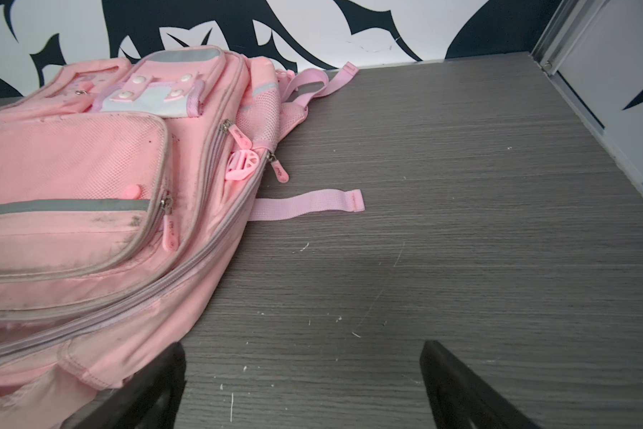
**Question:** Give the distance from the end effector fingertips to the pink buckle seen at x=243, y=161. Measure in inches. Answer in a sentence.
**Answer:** Distance from the claw tips to the pink buckle seen at x=243, y=161 is estimated at 7.8 inches.

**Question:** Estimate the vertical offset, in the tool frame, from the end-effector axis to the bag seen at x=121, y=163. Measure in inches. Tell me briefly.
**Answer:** You'd move 1.1 inches up.

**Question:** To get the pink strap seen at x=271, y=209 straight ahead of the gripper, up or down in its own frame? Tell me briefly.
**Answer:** Shift down.

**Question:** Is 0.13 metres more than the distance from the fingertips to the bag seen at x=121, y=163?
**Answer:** No.

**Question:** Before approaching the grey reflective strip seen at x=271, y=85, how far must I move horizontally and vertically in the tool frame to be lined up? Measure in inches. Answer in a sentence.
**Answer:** It's 1.6 inches to the left and 3.4 inches up in the gripper's frame.

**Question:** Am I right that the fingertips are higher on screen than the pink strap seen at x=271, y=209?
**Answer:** No.

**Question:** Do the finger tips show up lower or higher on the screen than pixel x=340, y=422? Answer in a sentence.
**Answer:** In the photo, the finger tips appear higher than pixel x=340, y=422.

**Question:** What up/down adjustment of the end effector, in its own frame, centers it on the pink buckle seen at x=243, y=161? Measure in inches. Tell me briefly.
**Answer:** Go 0.8 inches up.

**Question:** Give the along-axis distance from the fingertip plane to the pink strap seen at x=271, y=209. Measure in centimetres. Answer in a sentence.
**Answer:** Along the tool axis, the pink strap seen at x=271, y=209 sits beyond the tool tip by 18.5 centimetres.

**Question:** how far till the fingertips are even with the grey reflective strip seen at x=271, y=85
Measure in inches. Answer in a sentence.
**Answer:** Only counting the approach direction, the grey reflective strip seen at x=271, y=85 is forward of the fingertip plane by 10.7 inches.

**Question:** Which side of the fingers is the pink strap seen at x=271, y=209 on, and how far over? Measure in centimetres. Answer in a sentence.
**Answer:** For the fingers to line up with the pink strap seen at x=271, y=209, the hand should shift 3.7 centimetres to the left.

